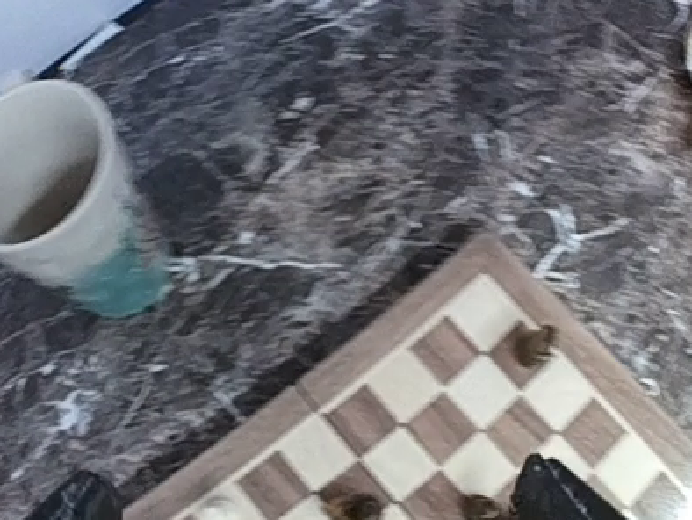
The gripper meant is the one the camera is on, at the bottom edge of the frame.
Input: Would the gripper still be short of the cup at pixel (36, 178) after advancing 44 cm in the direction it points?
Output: no
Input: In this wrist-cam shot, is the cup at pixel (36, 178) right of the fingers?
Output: no
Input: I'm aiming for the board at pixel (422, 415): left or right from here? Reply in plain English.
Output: To reach the board at pixel (422, 415), the hand has to go right.
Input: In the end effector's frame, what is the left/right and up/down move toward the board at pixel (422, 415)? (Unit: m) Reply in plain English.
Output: Aligning the claw with the board at pixel (422, 415) in the tool frame takes 0.059 m right and 0.146 m down.
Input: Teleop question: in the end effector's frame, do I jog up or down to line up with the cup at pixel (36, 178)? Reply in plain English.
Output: In the gripper's frame, pointing straight at the cup at pixel (36, 178) requires the gripper to move down.
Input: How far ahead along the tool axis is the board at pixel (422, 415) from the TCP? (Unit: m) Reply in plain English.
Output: The approach depth from the fingertips to the board at pixel (422, 415) is about 0.160 m.
